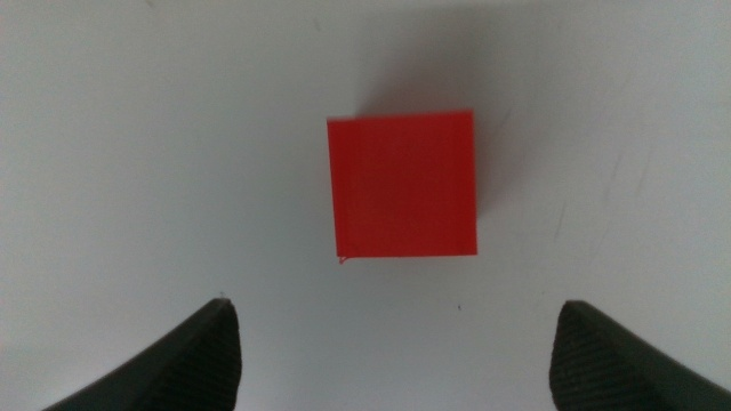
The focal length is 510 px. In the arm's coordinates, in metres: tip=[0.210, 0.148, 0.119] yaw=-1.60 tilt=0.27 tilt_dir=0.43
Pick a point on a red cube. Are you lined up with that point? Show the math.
Red cube: pixel (402, 155)
Where the gripper would land: (410, 252)
Error right in the picture ~ -0.001 m
Error up in the picture ~ 0.044 m
Picture right, in the arm's axes = (cos(yaw), sin(yaw)) = (cos(-1.60), sin(-1.60)) = (-0.029, -1.000)
Picture up, in the arm's axes = (-sin(yaw), cos(yaw)) = (1.000, -0.029)
Move = error right * picture right + error up * picture up = -0.001 * (-0.029, -1.000) + 0.044 * (1.000, -0.029) = (0.044, 0.000) m
Goal = tip + move = (0.210, 0.148) + (0.044, 0.000) = (0.254, 0.148) m
Length of the move = sqrt(0.044**2 + 0.000**2) = 0.044 m
Lined up (within 0.02 m)? 0.044 >= 0.02, so no
